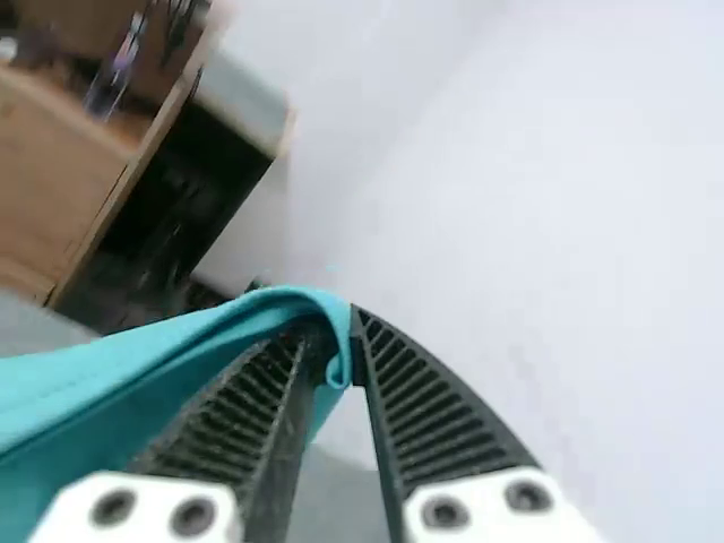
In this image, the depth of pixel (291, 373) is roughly 110 mm.
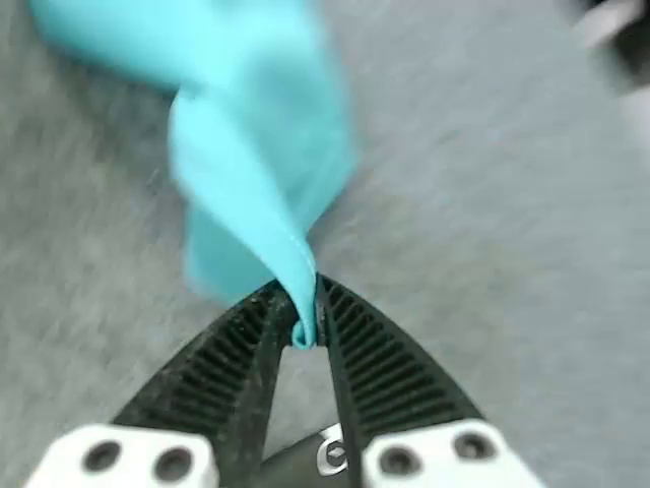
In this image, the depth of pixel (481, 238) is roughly 379 mm.
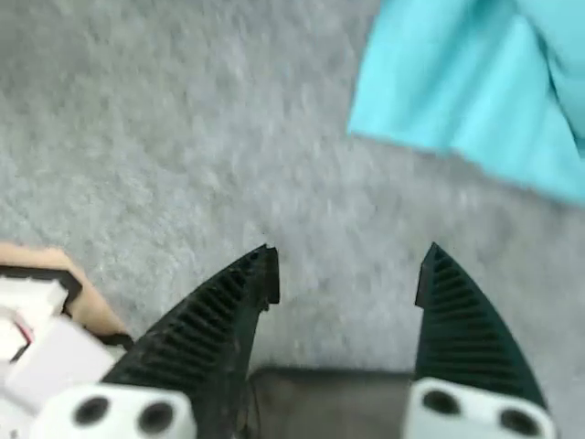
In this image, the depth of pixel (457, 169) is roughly 180 mm.
